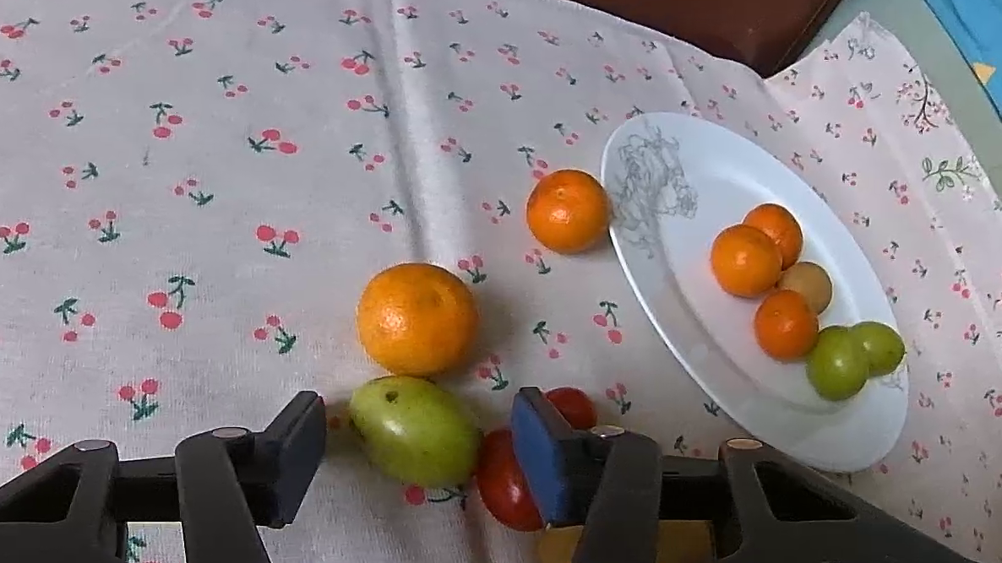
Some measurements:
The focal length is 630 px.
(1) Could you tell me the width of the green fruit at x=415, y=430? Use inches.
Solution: 1.4 inches
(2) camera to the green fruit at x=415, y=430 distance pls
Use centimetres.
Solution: 15.0 centimetres
